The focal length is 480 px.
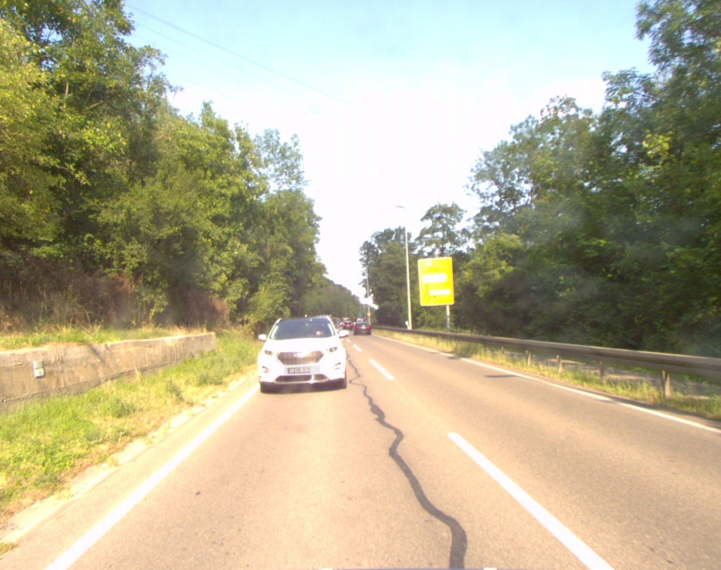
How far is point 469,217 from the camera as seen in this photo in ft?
169

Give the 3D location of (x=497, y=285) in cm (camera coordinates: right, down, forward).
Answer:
(725, 10, 2665)

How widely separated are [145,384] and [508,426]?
8579mm

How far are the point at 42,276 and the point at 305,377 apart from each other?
7.53 m

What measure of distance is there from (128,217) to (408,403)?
10527 mm

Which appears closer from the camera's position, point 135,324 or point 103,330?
point 103,330

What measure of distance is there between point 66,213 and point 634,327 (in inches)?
757

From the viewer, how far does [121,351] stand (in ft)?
35.2

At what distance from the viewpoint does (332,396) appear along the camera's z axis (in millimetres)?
10218

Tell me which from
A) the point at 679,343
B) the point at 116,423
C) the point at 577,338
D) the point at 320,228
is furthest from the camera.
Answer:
the point at 320,228

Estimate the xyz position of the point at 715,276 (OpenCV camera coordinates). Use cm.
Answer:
(954, -17, 1390)

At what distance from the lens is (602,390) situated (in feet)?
34.7

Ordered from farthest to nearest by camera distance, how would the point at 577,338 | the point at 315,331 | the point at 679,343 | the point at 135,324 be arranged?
the point at 577,338
the point at 135,324
the point at 679,343
the point at 315,331

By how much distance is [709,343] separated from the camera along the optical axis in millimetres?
14802

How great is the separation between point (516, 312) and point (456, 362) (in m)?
10.8

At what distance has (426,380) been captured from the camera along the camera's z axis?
1248 centimetres

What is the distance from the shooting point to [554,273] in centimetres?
2133

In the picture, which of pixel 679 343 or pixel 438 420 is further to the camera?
pixel 679 343

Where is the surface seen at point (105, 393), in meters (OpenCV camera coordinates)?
(-5.29, 2.23, 9.48)

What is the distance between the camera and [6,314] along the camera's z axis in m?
10.4

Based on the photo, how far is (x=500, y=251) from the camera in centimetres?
2748

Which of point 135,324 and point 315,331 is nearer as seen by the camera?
point 315,331

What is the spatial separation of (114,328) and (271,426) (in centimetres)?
937
